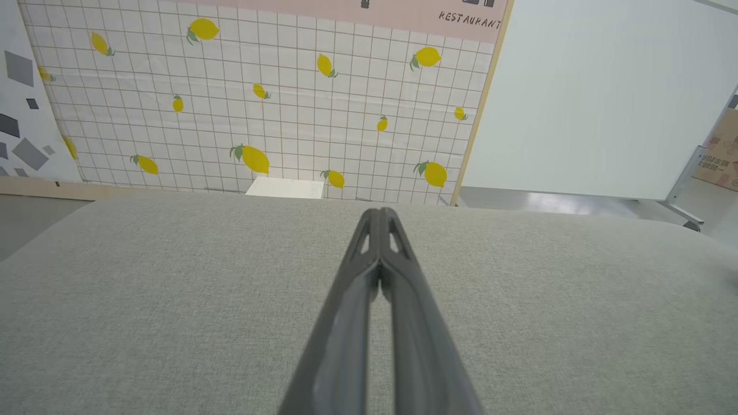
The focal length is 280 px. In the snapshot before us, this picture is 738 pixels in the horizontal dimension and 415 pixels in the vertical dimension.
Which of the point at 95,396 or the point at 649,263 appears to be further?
the point at 649,263

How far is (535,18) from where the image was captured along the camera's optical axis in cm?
87.3

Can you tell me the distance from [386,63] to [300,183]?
44.2 centimetres

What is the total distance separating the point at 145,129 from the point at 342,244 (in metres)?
0.836

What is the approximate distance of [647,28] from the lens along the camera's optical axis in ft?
2.950

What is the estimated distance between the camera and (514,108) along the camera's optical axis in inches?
39.98

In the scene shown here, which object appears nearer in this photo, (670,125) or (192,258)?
(192,258)

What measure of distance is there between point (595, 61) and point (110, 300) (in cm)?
136.3

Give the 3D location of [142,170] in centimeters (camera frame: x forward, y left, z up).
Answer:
(88.2, 71.8, 8.1)

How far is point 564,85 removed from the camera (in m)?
0.982

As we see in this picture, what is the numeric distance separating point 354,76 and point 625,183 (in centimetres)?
128.6

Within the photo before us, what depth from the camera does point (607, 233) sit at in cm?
43.2

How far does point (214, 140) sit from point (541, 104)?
1.123 metres

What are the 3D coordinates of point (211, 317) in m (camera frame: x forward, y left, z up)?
(0.228, 0.128, -0.101)

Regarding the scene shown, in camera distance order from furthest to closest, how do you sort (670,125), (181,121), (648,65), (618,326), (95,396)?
(670,125)
(648,65)
(181,121)
(618,326)
(95,396)

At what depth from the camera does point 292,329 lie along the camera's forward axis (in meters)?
0.225

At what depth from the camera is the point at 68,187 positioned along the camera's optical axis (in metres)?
0.893

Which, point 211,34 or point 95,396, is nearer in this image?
point 95,396

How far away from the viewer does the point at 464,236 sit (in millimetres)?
373

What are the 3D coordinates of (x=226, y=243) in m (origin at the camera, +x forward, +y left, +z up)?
(0.310, 0.156, -0.053)

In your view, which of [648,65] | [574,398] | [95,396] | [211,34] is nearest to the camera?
[95,396]

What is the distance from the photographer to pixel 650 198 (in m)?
1.255

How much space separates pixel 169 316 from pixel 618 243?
565 mm
